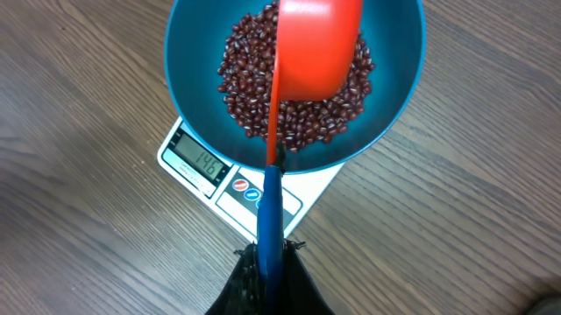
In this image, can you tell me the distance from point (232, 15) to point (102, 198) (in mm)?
236

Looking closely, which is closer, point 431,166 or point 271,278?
point 271,278

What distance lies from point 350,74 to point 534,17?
0.582 feet

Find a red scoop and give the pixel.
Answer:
(316, 44)

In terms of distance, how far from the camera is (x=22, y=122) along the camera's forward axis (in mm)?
329

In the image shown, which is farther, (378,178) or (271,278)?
(378,178)

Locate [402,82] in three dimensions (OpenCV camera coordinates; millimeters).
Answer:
(79, -47, 180)

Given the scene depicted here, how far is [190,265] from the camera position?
0.951 ft

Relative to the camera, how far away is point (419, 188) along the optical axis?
257 millimetres

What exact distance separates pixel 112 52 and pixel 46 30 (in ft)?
0.308

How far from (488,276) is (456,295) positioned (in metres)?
0.032

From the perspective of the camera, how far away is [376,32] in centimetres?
21.5

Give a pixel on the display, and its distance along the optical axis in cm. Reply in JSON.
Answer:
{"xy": [196, 161], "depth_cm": 27.7}

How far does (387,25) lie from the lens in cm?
20.0

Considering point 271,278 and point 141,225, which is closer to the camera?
point 271,278

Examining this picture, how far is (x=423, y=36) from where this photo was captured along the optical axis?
16.2 centimetres

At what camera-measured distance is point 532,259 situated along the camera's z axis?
240 mm

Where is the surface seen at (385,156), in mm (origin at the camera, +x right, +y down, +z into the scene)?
(99, 0, 263)

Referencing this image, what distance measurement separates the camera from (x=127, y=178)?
0.305m
